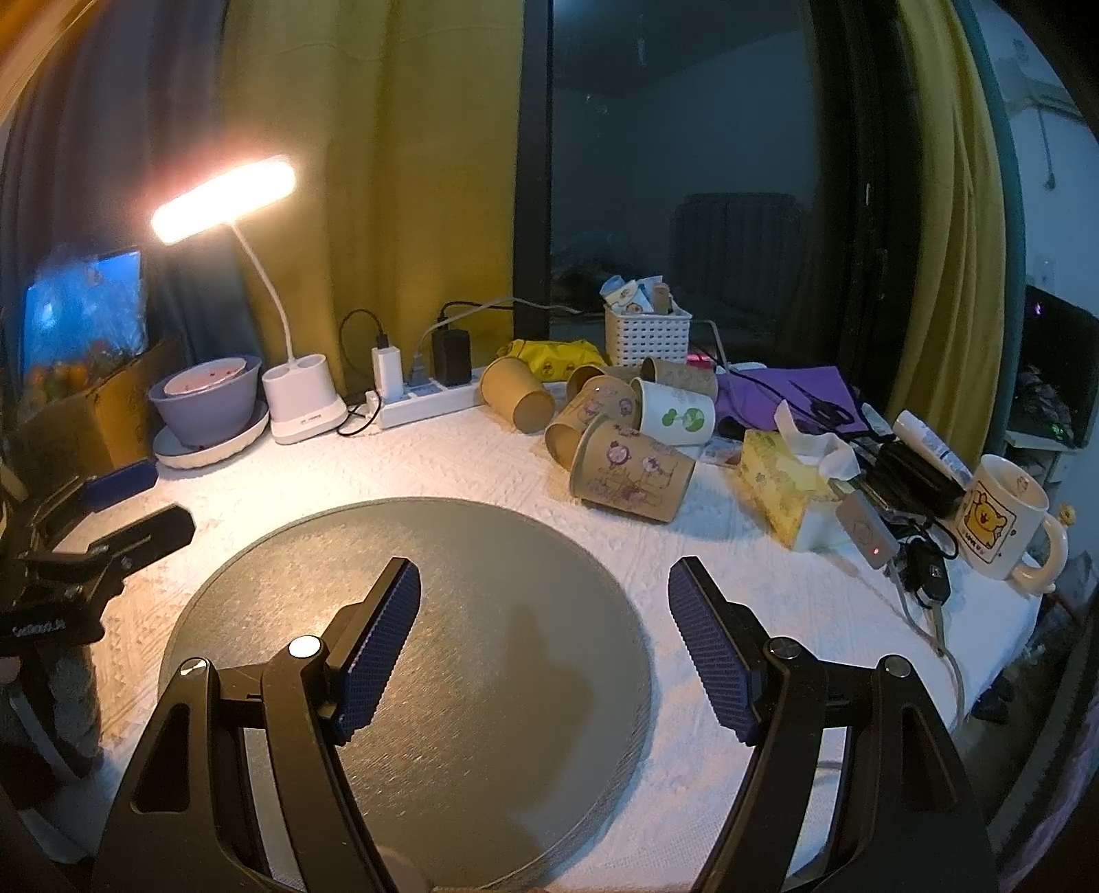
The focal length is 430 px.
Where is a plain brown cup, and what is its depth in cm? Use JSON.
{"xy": [519, 396], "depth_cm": 45.6}
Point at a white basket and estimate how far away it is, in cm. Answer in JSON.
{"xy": [646, 334], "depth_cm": 51.2}
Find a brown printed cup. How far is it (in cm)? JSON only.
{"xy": [636, 475], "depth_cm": 31.6}
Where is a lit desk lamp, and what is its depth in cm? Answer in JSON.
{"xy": [303, 406], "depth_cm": 47.3}
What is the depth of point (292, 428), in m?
0.45
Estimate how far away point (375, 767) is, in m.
0.16
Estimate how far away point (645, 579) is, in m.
0.28
